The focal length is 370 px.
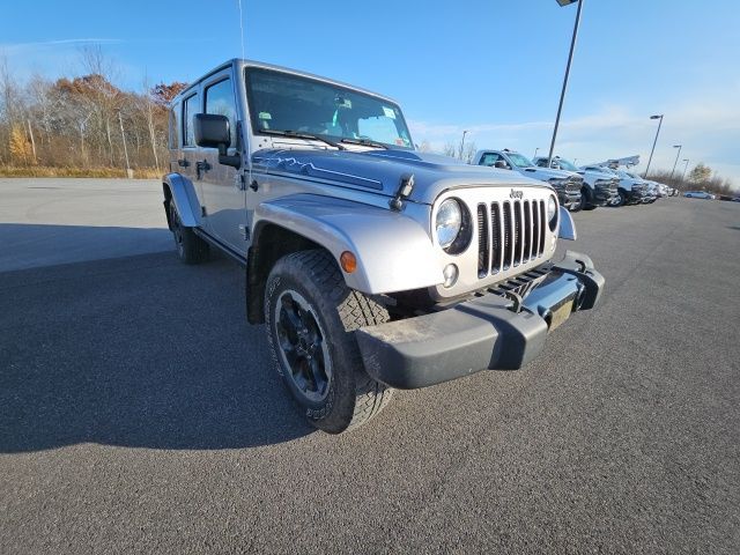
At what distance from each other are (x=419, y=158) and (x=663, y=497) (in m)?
2.12

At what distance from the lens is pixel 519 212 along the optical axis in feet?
6.84

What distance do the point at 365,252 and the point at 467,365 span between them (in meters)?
0.61

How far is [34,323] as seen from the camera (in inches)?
124

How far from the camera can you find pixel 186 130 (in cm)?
438

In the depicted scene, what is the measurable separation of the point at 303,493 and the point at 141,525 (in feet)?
2.09

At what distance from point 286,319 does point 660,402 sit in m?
2.45

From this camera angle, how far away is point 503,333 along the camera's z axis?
60.2 inches

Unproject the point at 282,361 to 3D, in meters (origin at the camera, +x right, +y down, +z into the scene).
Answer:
(-0.52, 0.50, 2.21)

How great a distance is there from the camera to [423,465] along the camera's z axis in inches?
71.4

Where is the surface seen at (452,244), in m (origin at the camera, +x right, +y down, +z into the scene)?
(0.40, -0.16, 1.76)

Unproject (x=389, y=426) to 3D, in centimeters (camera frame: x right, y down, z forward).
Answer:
(11, 83, 207)

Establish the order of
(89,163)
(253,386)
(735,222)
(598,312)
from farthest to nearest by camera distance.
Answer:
1. (89,163)
2. (735,222)
3. (598,312)
4. (253,386)

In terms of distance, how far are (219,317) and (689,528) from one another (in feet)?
11.1

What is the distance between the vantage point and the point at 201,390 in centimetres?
232

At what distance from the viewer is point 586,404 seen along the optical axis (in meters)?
2.36

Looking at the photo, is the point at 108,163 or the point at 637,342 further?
the point at 108,163

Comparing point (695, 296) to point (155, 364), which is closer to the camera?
point (155, 364)

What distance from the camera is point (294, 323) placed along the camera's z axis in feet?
6.75

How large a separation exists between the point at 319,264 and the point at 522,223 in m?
1.17

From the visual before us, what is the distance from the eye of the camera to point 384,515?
5.08 ft

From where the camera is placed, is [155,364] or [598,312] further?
[598,312]

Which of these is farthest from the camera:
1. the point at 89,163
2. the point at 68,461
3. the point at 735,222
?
the point at 89,163
